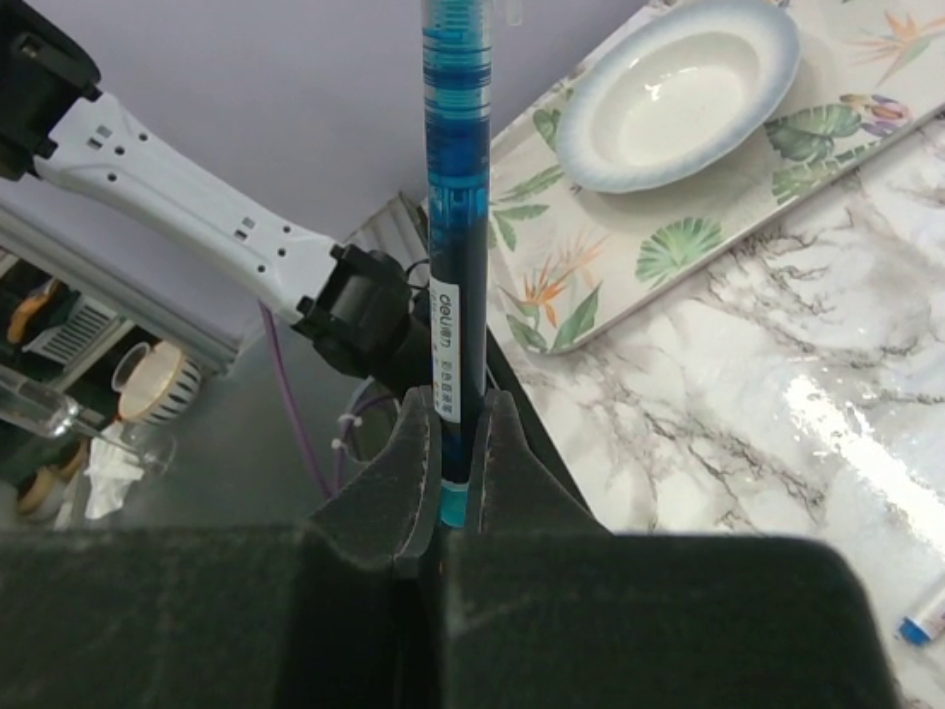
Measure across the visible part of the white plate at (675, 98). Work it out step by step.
Physical size ≈ 20.7 cm
Edge pixels: (563, 166), (794, 22)
Size in the image = √((794 - 563)² + (166 - 22)²) = 272 px
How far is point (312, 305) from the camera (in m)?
0.487
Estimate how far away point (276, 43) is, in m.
0.669
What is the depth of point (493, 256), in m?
0.640
